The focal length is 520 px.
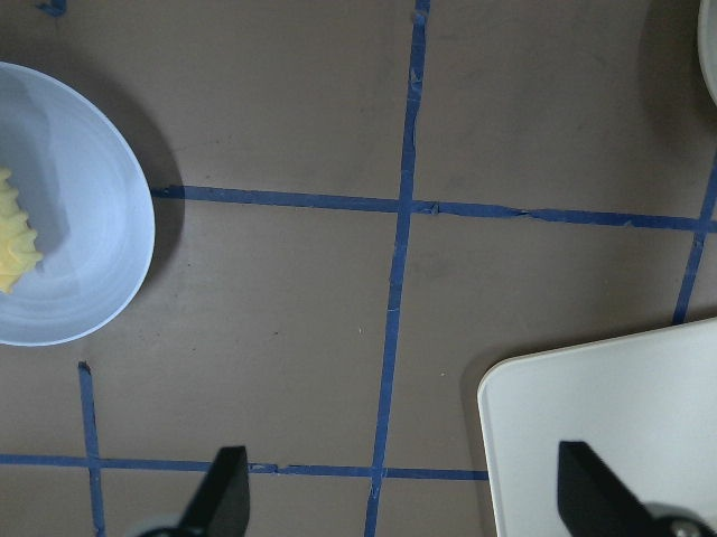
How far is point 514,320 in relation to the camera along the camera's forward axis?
0.422 meters

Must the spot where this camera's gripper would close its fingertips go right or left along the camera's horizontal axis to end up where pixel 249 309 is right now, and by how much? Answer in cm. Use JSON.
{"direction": "left", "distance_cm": 9.9}

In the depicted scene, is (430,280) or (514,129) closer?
(514,129)

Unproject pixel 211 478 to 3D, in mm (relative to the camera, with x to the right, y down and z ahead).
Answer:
(-37, 51, 127)

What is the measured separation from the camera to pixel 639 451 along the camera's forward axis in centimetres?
46.0

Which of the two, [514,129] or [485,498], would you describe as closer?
[514,129]

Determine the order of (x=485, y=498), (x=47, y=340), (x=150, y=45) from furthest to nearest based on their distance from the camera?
1. (x=485, y=498)
2. (x=47, y=340)
3. (x=150, y=45)

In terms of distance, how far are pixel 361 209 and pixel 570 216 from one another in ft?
0.527

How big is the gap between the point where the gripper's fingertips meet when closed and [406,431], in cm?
30.0

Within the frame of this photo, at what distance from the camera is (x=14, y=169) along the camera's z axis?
37.2cm

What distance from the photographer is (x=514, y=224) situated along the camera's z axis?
39.9 cm

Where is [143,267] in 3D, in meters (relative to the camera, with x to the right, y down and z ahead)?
(-0.155, 0.000, 0.371)

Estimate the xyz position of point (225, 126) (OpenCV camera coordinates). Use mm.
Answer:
(-96, -101, 371)

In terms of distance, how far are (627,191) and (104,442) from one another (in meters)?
0.469

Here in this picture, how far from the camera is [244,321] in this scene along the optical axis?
1.354 feet

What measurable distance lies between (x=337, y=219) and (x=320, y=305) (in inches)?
2.77

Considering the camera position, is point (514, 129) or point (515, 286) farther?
point (515, 286)

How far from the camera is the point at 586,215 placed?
39.9cm

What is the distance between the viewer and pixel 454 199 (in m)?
0.392

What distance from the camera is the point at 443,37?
35.9 centimetres

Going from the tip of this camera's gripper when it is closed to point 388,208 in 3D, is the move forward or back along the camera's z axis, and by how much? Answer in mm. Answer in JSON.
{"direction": "forward", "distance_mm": 232}

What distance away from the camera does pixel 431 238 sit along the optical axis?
0.400 meters

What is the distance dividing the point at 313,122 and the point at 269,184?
2.16 inches

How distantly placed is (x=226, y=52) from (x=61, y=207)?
0.165m

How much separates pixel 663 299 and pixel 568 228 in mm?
104

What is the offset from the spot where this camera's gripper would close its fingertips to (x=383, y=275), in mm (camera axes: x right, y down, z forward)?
(6, -52, 246)

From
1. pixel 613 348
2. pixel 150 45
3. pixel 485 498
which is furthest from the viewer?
pixel 485 498
